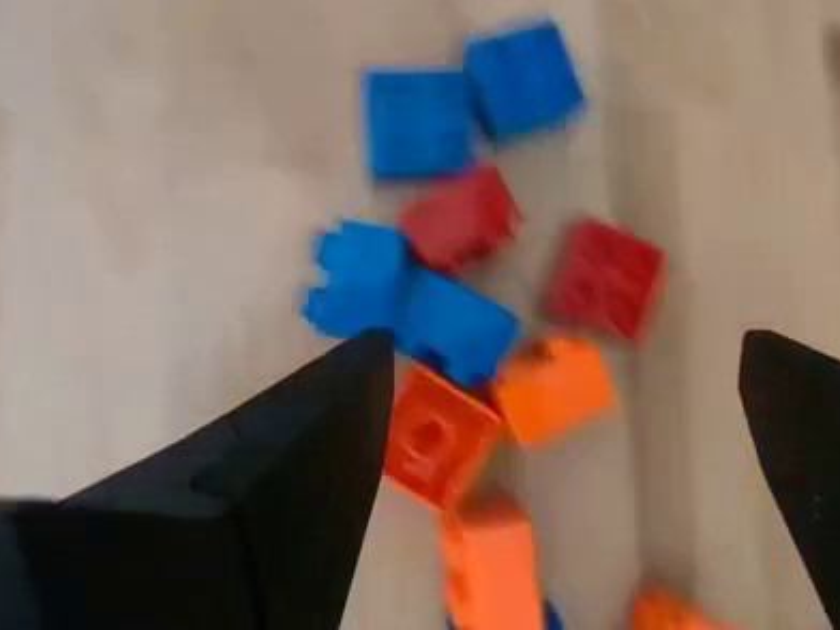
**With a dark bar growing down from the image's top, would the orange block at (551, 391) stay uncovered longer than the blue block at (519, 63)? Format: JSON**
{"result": "yes"}

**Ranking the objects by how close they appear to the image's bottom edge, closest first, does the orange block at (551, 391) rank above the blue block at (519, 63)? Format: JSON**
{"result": "yes"}

